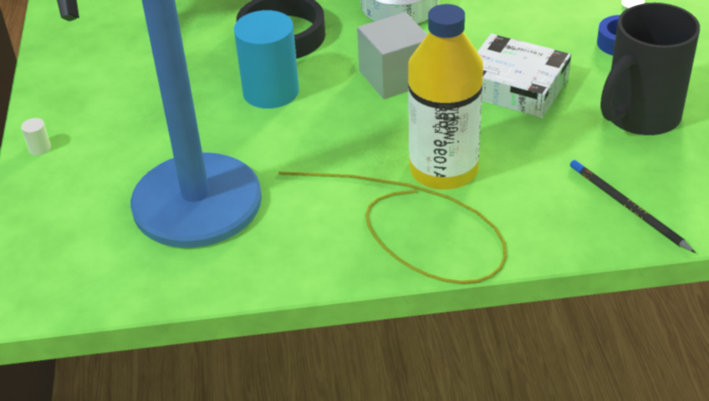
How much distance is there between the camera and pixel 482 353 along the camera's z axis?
2031 mm

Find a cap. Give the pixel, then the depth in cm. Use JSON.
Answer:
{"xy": [36, 136], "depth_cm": 101.1}

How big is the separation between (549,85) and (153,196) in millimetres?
381

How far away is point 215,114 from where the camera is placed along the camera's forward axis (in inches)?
41.79

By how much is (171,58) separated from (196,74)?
0.265 metres

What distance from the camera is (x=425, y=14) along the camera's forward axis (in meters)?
1.151

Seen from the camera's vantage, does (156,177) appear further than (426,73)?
Yes

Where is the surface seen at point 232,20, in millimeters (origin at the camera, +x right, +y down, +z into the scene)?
(-133, -195, 1180)

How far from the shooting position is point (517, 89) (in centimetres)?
102.8

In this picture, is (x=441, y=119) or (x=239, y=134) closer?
(x=441, y=119)

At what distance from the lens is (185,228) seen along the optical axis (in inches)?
36.43

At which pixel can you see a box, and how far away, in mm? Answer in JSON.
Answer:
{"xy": [522, 74], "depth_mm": 1039}

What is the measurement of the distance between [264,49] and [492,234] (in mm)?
279

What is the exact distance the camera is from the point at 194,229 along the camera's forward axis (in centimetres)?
92.4

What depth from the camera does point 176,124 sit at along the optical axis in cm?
89.0

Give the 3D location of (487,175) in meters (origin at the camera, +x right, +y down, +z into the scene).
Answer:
(0.120, -0.023, 0.980)

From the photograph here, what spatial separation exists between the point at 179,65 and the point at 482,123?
31.7cm

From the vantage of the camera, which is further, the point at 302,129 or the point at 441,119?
the point at 302,129

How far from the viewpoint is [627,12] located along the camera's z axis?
987 mm
